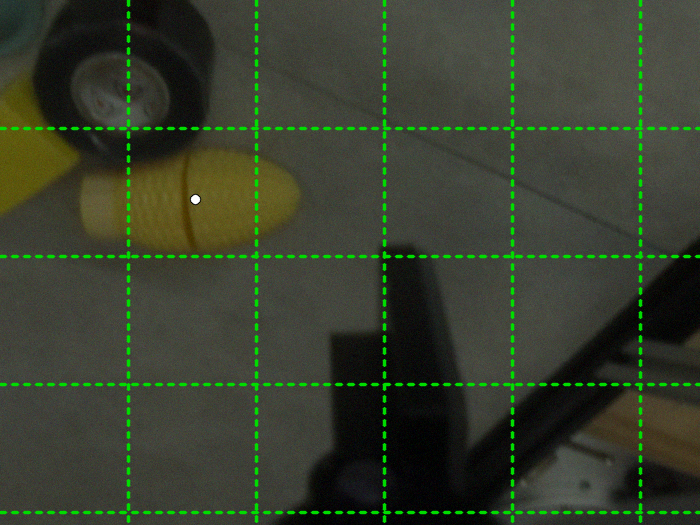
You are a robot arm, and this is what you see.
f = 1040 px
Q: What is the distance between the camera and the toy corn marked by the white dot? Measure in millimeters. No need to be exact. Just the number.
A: 362
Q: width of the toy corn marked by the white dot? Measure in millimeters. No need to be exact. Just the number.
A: 36
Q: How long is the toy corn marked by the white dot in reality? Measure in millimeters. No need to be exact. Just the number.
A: 79
